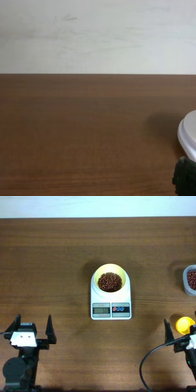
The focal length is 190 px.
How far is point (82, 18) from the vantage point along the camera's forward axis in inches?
21.28

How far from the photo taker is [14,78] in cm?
57.9

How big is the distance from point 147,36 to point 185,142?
1.184ft

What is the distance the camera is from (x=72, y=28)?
0.55 meters

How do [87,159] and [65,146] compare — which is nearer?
[87,159]

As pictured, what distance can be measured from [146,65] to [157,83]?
0.266ft

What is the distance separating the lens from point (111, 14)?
54.0 centimetres

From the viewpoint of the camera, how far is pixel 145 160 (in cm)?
31.7

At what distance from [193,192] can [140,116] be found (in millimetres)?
348

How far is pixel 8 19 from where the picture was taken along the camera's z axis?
1.739 ft

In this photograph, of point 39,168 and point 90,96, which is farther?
point 90,96

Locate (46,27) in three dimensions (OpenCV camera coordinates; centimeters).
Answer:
(-15.0, -20.4, 54.7)

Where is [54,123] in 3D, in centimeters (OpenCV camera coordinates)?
(-9.1, 5.4, 39.4)

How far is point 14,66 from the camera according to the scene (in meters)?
0.60

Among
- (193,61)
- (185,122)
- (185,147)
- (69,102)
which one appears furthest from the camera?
(193,61)

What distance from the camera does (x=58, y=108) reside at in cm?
44.1

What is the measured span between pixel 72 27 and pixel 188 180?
1.756ft

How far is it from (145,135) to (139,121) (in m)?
0.04

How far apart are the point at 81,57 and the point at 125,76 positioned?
154mm

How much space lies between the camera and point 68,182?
0.901ft

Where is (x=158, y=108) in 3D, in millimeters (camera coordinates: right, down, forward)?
(142, 26, 455)

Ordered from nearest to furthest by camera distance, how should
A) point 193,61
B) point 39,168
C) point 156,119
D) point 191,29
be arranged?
1. point 39,168
2. point 156,119
3. point 191,29
4. point 193,61

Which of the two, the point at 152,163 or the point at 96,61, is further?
the point at 96,61
